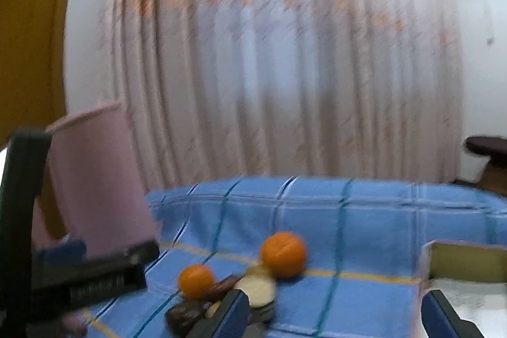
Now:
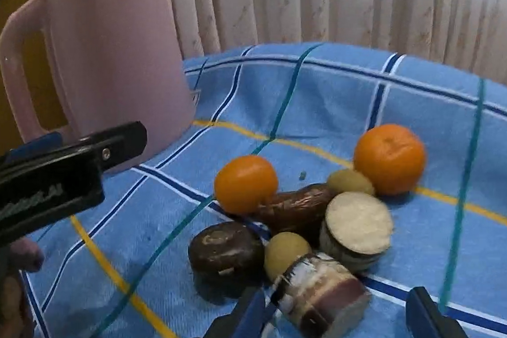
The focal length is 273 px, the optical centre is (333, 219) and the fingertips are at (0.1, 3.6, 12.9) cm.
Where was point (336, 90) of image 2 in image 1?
[249, 214]
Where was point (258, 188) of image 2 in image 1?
[201, 282]
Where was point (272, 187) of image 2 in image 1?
[210, 281]
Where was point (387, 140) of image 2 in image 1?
[278, 242]
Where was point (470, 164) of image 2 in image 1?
[340, 246]
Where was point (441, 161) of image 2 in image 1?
[321, 250]
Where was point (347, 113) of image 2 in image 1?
[258, 229]
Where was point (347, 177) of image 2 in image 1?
[254, 269]
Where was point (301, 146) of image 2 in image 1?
[231, 257]
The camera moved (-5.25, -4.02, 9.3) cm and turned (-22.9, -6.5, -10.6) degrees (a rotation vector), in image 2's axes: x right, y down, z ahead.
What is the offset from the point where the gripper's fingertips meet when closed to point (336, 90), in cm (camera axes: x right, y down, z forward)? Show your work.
Match in image 1: (249, 214)
Lens distortion: too large to triangulate
Estimated depth: about 20.3 cm
Right of the camera: about 0.2 cm
Down from the camera: about -10.5 cm
Offset = (right, down, depth) - fingertips = (0.2, -10.5, 20.3) - (0.1, 3.6, 12.9) = (0.1, -14.1, 7.4) cm
Would the fingertips close on that exact spot? no
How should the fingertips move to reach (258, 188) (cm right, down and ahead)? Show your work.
Match in image 1: (201, 282)
Lens distortion: too large to triangulate
Estimated depth: about 15.0 cm
Right of the camera: about -4.3 cm
Down from the camera: about -1.8 cm
Offset = (right, down, depth) - fingertips = (-4.3, -1.8, 15.0) - (0.1, 3.6, 12.9) = (-4.4, -5.4, 2.1) cm
Would the fingertips close on that exact spot? no
